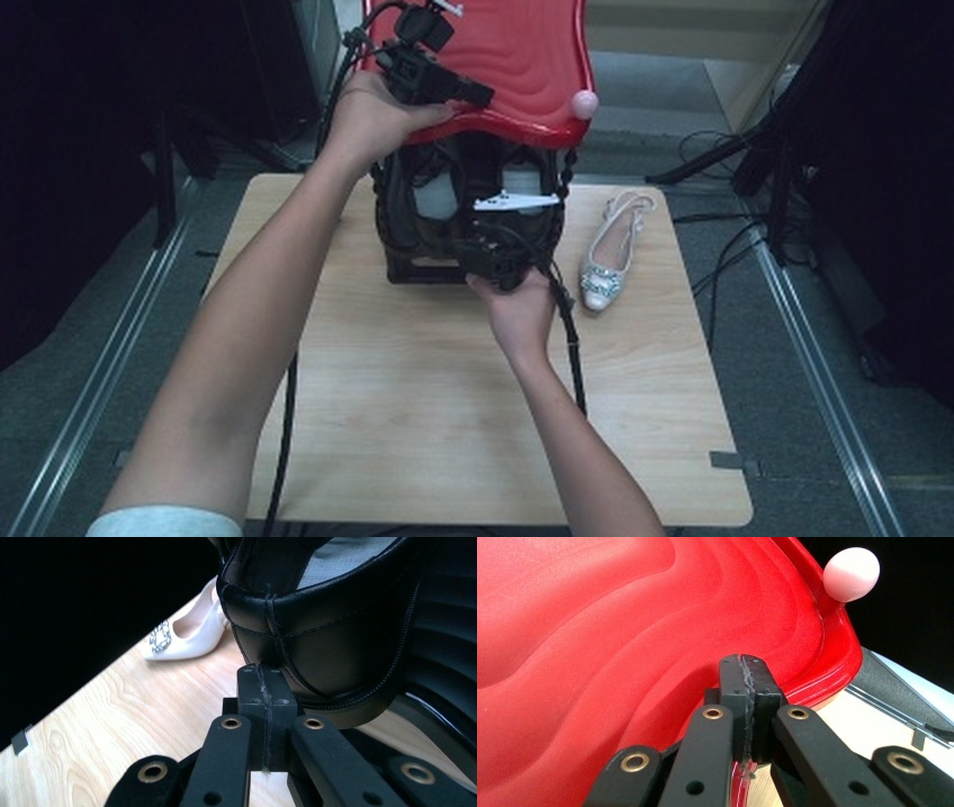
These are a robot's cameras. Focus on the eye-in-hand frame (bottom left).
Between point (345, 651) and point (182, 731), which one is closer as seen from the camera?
point (345, 651)

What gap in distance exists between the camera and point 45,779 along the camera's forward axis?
1.078ft

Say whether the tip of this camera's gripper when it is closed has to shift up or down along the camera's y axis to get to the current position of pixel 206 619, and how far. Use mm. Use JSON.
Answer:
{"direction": "up", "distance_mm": 85}

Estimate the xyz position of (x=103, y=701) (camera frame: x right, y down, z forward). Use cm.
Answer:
(-21.7, 4.9, 39.4)

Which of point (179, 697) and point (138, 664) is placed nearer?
point (179, 697)

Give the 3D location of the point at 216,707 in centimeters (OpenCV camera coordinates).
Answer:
(-2.8, 4.6, 31.7)

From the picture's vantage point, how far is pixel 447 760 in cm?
20.6

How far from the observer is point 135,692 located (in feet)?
1.262

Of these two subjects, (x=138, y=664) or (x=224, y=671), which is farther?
(x=138, y=664)

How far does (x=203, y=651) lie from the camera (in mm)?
377

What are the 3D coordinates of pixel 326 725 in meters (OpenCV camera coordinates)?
(0.026, 0.016, 0.072)

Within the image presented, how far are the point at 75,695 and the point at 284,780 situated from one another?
0.389m

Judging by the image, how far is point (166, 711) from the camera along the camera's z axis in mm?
340

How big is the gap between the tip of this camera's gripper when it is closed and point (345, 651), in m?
0.048

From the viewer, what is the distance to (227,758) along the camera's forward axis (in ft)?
0.192

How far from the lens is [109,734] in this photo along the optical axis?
34.5 cm

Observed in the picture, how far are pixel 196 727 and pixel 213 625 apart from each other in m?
0.153

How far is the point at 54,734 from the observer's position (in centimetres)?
38.2

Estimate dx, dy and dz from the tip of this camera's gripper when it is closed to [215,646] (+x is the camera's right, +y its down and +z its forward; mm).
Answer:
(-44, -46, 272)

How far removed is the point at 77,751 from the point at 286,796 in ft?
0.968

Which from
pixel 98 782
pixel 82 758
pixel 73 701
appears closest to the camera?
pixel 98 782

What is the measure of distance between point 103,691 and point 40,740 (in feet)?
0.376

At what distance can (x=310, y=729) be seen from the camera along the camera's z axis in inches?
2.74

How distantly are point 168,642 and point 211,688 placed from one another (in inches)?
4.17

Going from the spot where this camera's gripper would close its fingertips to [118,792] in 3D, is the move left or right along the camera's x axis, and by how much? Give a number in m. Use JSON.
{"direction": "left", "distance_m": 0.033}

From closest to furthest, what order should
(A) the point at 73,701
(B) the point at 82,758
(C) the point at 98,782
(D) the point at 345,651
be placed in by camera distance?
(D) the point at 345,651, (C) the point at 98,782, (B) the point at 82,758, (A) the point at 73,701

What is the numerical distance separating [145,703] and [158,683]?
3.5 cm
